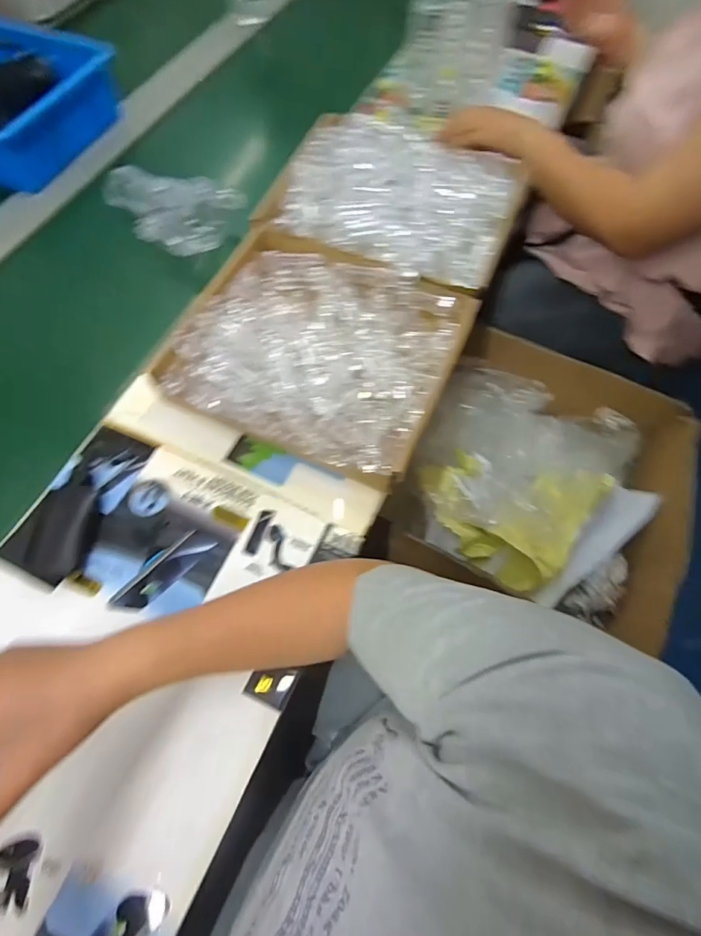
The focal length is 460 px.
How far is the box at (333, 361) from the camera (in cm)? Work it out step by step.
Opposite edges: (192, 304), (432, 408)
Physical size ≈ 31.5 cm
Size in the image = √((432 - 192)² + (408 - 304)²) = 262 px
Distance from the camera = focal length × physical size / size in the image = 460 × 31.5 / 262 = 55.3 cm
